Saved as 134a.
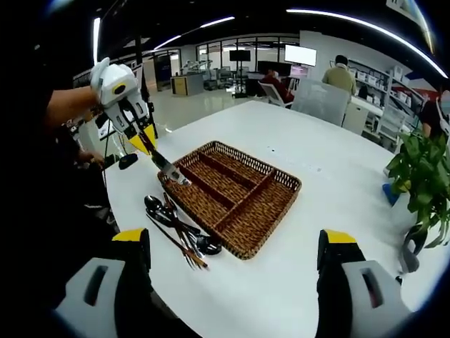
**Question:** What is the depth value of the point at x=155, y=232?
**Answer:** Along the camera's viewing axis, the point at x=155, y=232 is 33.4 cm out.

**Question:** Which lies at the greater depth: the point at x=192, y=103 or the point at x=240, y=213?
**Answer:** Between the point at x=192, y=103 and the point at x=240, y=213, the object deeper in the scene is the point at x=192, y=103.

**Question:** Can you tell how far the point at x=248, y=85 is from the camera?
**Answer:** Looking through the camera, the point at x=248, y=85 is about 419.3 cm away.

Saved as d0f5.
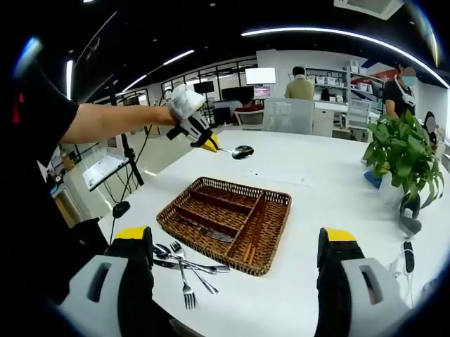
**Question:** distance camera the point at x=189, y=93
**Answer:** As far as I can tell, the point at x=189, y=93 is 31.3 cm from the camera.

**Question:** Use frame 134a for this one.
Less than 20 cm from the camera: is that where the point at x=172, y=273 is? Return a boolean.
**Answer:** False

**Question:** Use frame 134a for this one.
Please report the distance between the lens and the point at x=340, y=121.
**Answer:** The range from the camera to the point at x=340, y=121 is 79.7 cm.

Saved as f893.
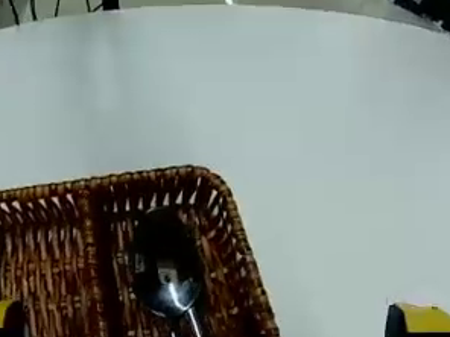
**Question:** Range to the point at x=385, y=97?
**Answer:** The depth of the point at x=385, y=97 is 38.4 cm.

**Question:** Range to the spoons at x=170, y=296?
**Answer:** From the viewpoint of this photo, the spoons at x=170, y=296 are 17.2 cm away.

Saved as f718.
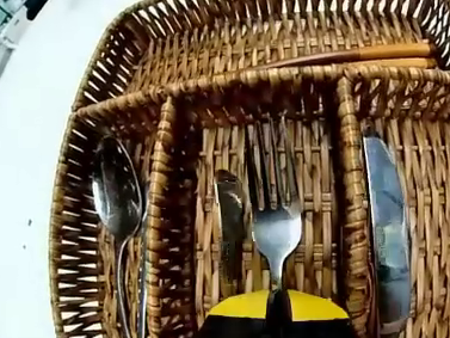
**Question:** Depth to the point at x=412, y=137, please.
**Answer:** The distance from the camera to the point at x=412, y=137 is 11.1 cm.

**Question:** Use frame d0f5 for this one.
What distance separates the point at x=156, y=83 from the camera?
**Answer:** In camera coordinates, the point at x=156, y=83 has a depth of 555.9 cm.

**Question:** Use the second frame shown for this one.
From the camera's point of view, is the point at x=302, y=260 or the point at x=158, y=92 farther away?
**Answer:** Given the point at x=158, y=92 and the point at x=302, y=260, the farther one from the lens is the point at x=158, y=92.

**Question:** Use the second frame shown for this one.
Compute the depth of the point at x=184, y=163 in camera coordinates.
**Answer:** The camera sees the point at x=184, y=163 at a depth of 83.0 cm.

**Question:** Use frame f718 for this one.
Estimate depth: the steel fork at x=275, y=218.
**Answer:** The distance from the camera to the steel fork at x=275, y=218 is 12.0 cm.

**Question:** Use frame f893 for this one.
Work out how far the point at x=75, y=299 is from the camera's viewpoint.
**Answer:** The point at x=75, y=299 appears at a camera distance of 17.8 cm.

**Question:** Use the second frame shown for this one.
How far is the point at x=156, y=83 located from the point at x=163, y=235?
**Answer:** The straight-line distance between the point at x=156, y=83 and the point at x=163, y=235 is 734.9 cm.

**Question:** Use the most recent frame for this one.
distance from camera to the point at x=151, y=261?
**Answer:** Relative to the camera, the point at x=151, y=261 sits at a depth of 10.2 cm.

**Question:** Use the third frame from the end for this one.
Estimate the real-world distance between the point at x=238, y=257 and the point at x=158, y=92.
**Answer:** The distance of the point at x=238, y=257 from the point at x=158, y=92 is about 736.7 cm.

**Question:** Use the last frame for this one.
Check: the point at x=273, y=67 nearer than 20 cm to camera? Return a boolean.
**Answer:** True

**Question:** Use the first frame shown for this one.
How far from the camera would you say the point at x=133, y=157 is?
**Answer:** The z-distance from the camera to the point at x=133, y=157 is 57.4 cm.

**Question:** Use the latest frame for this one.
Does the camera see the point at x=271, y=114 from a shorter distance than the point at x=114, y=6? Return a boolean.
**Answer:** True

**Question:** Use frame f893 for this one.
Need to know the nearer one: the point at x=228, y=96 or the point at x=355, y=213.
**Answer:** Depth-wise, of the point at x=228, y=96 and the point at x=355, y=213, the nearer is the point at x=355, y=213.

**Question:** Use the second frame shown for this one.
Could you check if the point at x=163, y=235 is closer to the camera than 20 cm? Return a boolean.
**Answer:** False

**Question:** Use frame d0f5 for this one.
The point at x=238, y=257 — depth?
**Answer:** The distance from the camera to the point at x=238, y=257 is 31.4 cm.

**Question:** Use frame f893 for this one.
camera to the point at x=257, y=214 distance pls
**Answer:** Looking through the camera, the point at x=257, y=214 is about 25.0 cm away.

